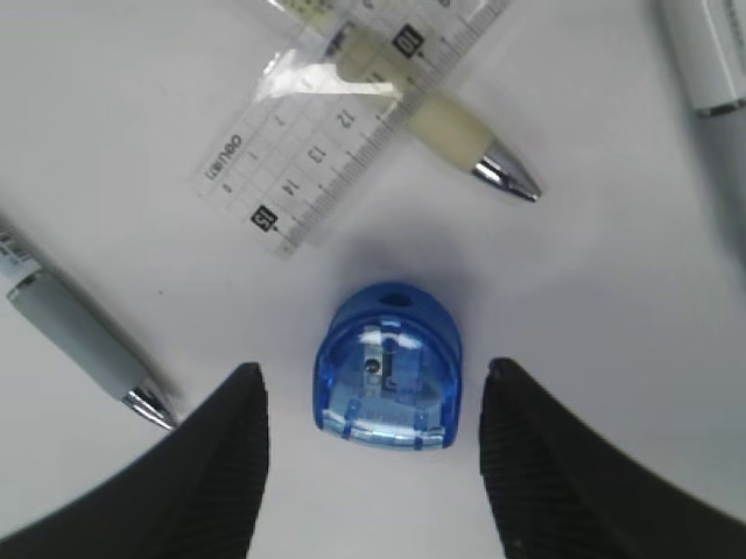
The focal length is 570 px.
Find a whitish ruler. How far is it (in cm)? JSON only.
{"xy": [307, 139], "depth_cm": 12.5}
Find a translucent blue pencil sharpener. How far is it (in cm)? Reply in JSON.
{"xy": [387, 375], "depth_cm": 13.7}
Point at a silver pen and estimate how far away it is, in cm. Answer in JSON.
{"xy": [37, 294], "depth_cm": 15.2}
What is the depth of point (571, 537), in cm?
7.2
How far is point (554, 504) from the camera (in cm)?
7.9
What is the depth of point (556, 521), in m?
0.078
